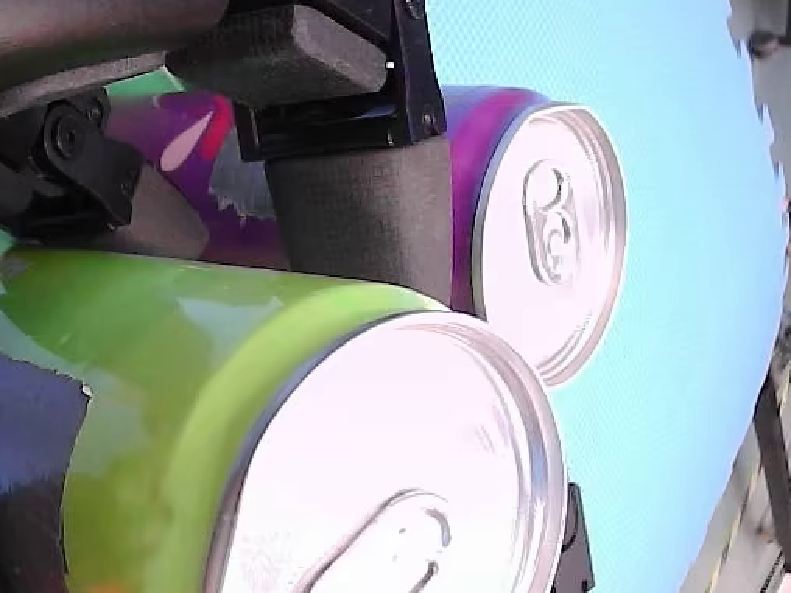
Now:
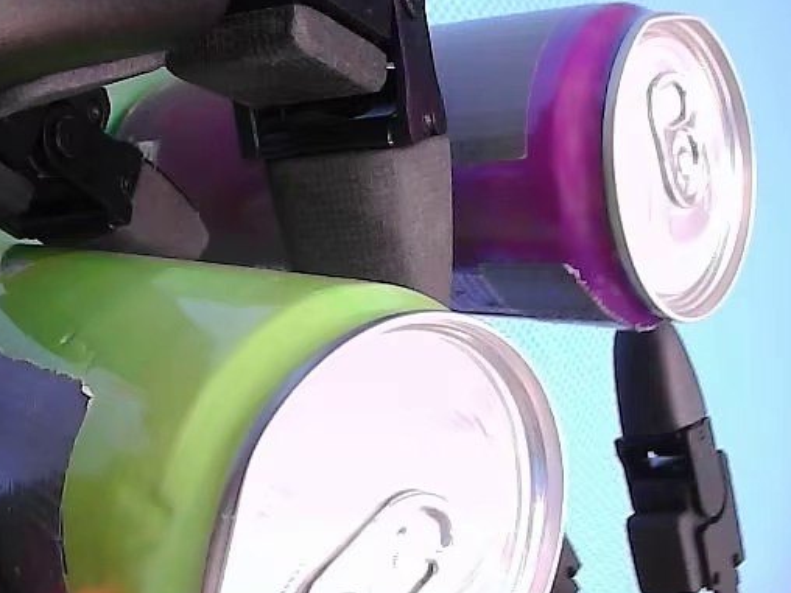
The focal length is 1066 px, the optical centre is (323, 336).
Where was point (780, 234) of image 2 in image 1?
[677, 259]
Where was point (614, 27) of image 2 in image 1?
[503, 114]
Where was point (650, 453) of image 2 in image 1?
hidden
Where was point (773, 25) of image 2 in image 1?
[690, 55]
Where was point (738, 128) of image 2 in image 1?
[616, 207]
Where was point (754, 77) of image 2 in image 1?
[664, 106]
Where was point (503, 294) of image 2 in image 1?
hidden
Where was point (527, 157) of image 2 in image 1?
hidden
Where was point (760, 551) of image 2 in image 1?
[637, 565]
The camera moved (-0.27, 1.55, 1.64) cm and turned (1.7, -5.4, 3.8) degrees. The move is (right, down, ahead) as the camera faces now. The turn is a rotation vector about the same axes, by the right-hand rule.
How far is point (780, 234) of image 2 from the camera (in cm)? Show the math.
In image 1: (677, 259)
Lens distortion: too large to triangulate
Estimated depth ~ 53.3 cm
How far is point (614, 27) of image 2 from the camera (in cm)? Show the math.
In image 1: (503, 114)
Lens distortion: too large to triangulate
Estimated depth ~ 16.4 cm
